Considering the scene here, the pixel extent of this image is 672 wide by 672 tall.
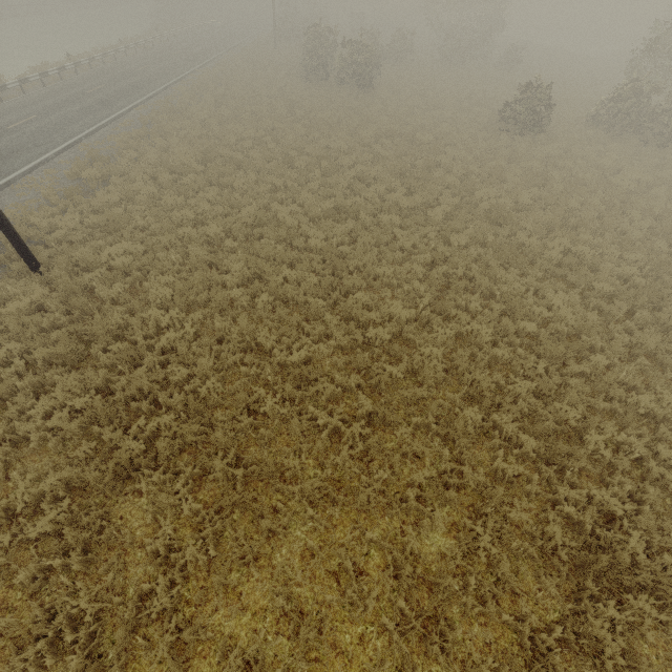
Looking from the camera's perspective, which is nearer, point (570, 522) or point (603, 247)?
point (570, 522)

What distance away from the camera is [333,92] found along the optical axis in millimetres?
25125

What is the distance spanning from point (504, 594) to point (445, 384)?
403 centimetres

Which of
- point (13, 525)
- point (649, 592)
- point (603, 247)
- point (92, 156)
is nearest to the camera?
point (649, 592)

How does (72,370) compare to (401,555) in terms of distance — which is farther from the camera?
(72,370)

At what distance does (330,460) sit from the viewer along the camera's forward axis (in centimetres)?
634

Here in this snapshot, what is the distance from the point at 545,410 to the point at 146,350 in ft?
30.3

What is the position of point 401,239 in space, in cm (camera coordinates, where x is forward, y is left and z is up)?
(1156, -226, 331)

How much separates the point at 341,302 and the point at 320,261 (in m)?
2.36

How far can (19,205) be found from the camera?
481 inches

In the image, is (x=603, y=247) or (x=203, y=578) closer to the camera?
(x=203, y=578)

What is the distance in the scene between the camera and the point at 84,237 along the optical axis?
11.3 meters

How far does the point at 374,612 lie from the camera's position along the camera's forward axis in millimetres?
5129

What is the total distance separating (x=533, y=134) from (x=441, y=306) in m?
18.3

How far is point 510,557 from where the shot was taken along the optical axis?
570cm

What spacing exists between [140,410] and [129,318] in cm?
281

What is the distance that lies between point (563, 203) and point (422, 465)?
517 inches

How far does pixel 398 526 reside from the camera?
594cm

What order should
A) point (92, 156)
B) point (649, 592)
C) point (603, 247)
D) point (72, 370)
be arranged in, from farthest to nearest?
point (92, 156) > point (603, 247) > point (72, 370) > point (649, 592)

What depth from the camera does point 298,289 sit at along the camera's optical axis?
32.1 feet
